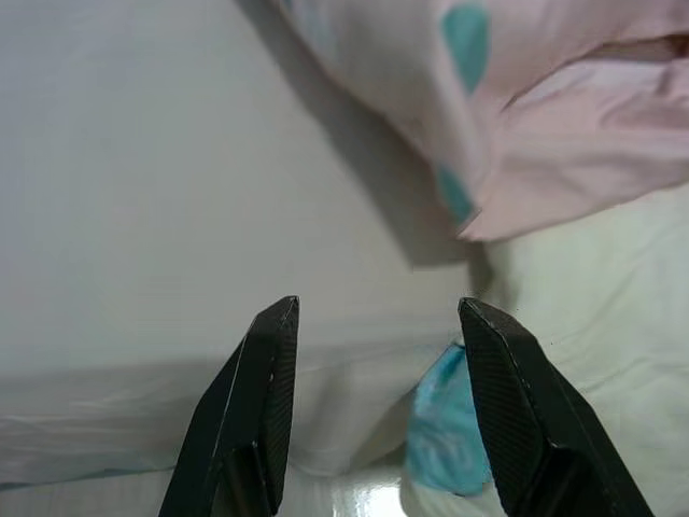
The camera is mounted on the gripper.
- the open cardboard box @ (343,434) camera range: Not in view.
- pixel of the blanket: (604,302)
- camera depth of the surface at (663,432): 236 millimetres.
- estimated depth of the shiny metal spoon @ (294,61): Shiny metal spoon not visible.
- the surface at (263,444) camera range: 70 millimetres.
